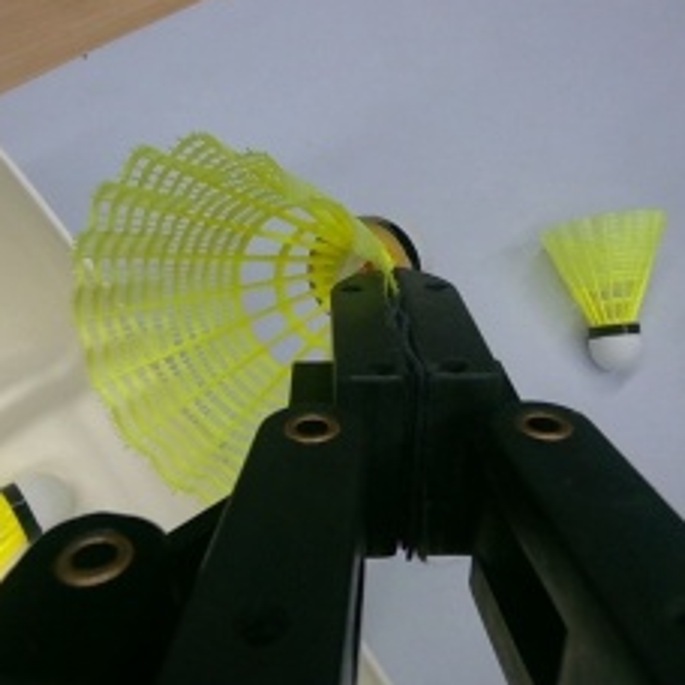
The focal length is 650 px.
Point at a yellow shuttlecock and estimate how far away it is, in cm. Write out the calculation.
Location: (602, 247)
Edges: (605, 214), (605, 368)
Size in the image = 368 - 214 = 154 px
True size ~ 8.0 cm
Distance = focal length * true size / size in the image = 650 * 8.0 / 154 = 33.8 cm
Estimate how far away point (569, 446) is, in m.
0.074
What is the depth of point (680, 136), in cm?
43.3
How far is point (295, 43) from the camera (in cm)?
40.6
